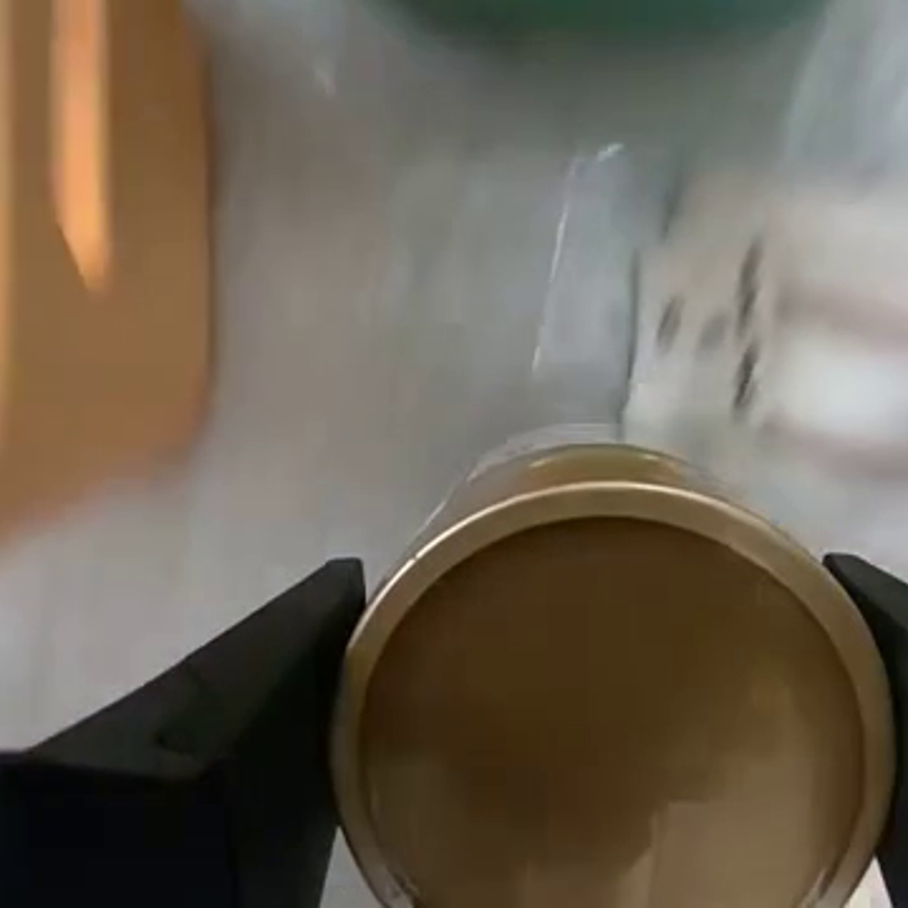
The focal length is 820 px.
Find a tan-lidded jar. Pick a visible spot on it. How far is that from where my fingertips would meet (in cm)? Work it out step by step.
Where the fingertips would meet: at (588, 604), depth ≈ 11.0 cm
Tan-lidded jar: at (616, 717), depth ≈ 8.2 cm
Forward = object depth − fingertip depth = 8.2 − 11.0 = -2.8 cm
Right of the fingertips ≈ 0.0 cm
Down from the fingertips ≈ 0.7 cm
Straight-line distance = √(forward² + right² + down²) = √((-2.8)² + 0.0² + 0.7²) = 2.9 cm
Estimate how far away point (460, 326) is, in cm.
22.0
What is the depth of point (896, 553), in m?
0.212
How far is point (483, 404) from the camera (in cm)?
22.1
